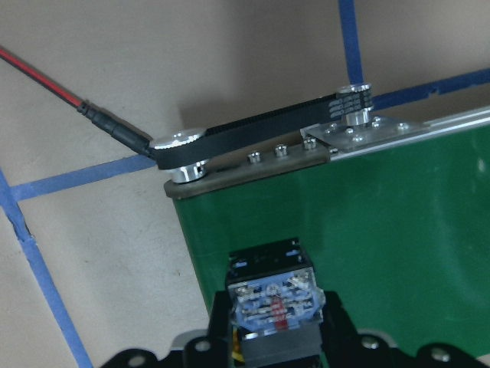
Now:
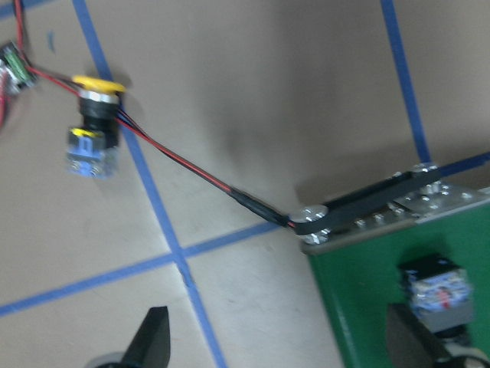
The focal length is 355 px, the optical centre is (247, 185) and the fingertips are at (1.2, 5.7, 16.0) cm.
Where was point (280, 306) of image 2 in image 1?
[156, 268]
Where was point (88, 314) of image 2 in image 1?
out of view
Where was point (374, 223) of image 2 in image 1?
[274, 158]
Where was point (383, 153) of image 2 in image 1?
[303, 71]
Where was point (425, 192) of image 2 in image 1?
[350, 122]
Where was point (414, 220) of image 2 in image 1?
[329, 156]
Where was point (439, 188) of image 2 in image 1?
[369, 117]
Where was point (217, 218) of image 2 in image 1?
[66, 145]
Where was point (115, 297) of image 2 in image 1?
out of view
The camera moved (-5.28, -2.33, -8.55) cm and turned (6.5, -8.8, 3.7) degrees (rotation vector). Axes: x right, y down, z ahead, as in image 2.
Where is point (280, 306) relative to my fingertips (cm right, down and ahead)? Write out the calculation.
Same point in image 1: (156, 268)
Lens distortion: small
With the camera's turn undone = (156, 268) rotated by (-6.5, 8.8, -3.7) degrees = (217, 313)
Parallax in x = 217 − 280 = -63 px
Pixels from centre = 217 − 247 = -30 px
Depth = (focal length × move right − pixels from centre × move ahead) ÷ parallax = (355 × (-5.28) − (-30) × (-8.55)) ÷ (-63) = (-1874.4 − 256.5) ÷ (-63) = -2130.9 ÷ (-63) = 33.8 cm
Right of the camera = (x − centre x) × depth ÷ focal length = (280 − 247) × 33.8 ÷ 355 = 3.1 cm
Down from the camera = (y − centre y) × depth ÷ focal length = (306 − 185) × 33.8 ÷ 355 = 11.5 cm
From the fingertips = (right, down, depth) − fingertips = (3.1, 11.5, 33.8) − (1.2, 5.7, 16.0) = (1.9, 5.8, 17.8) cm
Is that point where the fingertips would close? no
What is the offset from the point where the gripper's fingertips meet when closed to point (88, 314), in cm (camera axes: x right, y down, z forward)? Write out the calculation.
Same point in image 1: out of view, so can't triangulate
Depth ≈ 34.0 cm
Right of the camera = (x − centre x) × depth ÷ focal length = (88 − 247) × 34.0 ÷ 355 = -15.2 cm
Down from the camera = (y − centre y) × depth ÷ focal length = (314 − 185) × 34.0 ÷ 355 = 12.4 cm
From the fingertips = (right, down, depth) − fingertips = (-15.2, 12.4, 34.0) − (1.2, 5.7, 16.0) = (-16.4, 6.7, 18.0) cm
Is that point where the fingertips would close? no
